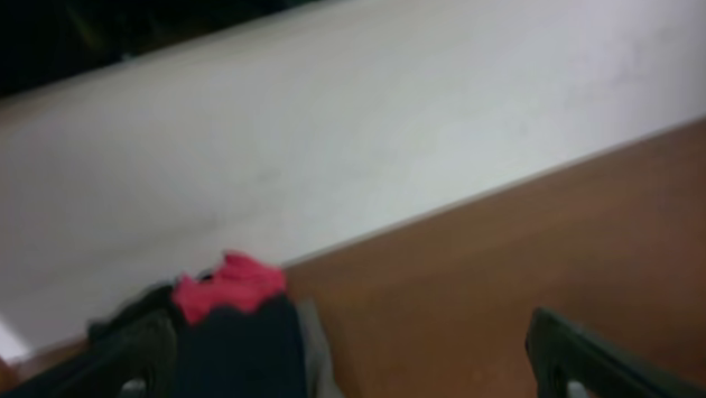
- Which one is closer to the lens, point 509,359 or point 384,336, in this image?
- Point 509,359.
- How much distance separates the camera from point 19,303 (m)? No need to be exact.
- 0.60m.
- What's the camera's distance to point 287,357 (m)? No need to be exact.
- 0.41m.
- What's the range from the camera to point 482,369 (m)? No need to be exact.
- 0.39m.
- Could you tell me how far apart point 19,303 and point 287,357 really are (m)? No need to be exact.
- 0.51m.
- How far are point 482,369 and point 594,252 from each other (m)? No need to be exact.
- 0.24m.
